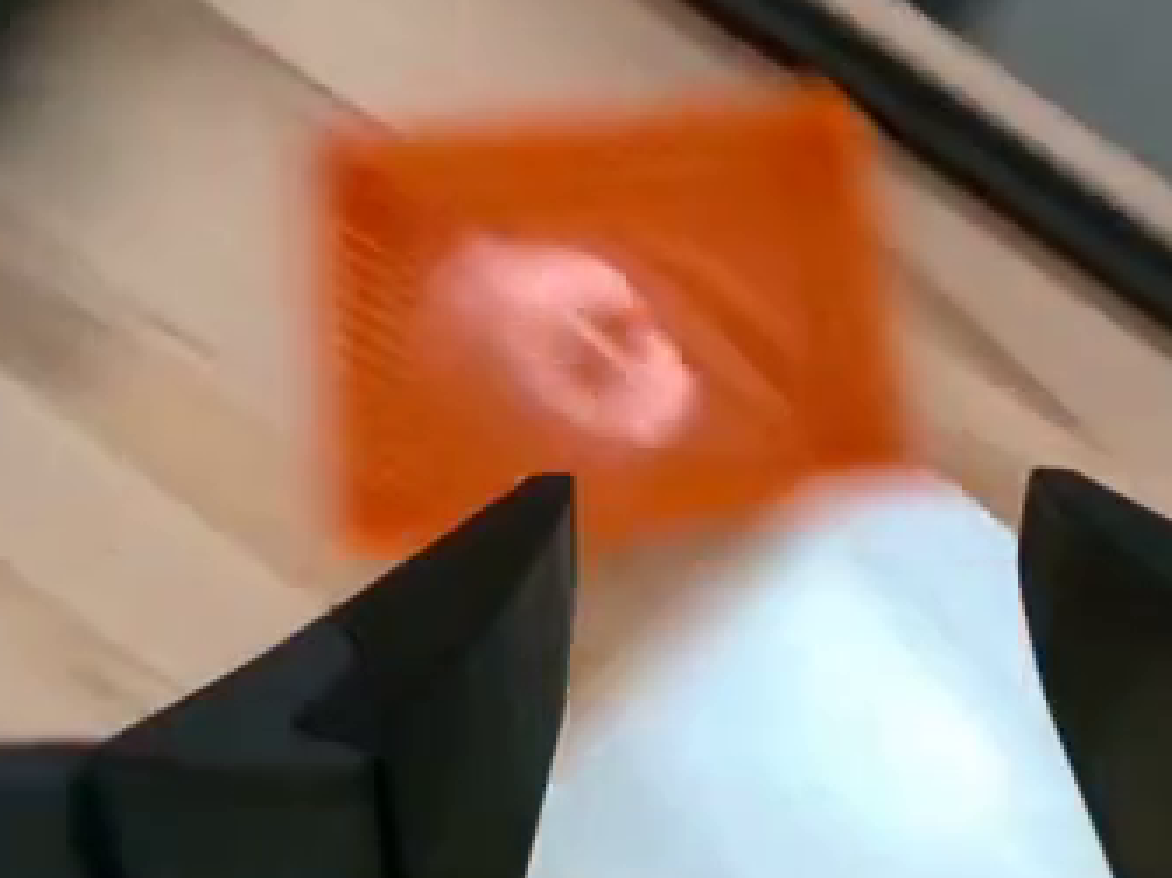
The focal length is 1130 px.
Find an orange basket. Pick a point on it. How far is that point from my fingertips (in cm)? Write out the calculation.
Where the fingertips would meet: at (799, 519), depth ≈ 10.9 cm
Orange basket: at (606, 285), depth ≈ 36.6 cm
Forward = object depth − fingertip depth = 36.6 − 10.9 = 25.7 cm
Right of the fingertips ≈ -3.7 cm
Down from the fingertips ≈ -3.2 cm
Distance = √(forward² + right² + down²) = √(25.7² + (-3.7)² + (-3.2)²) = 26.2 cm
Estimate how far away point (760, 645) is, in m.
0.359
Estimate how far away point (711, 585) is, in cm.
36.0
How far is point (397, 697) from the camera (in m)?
0.063
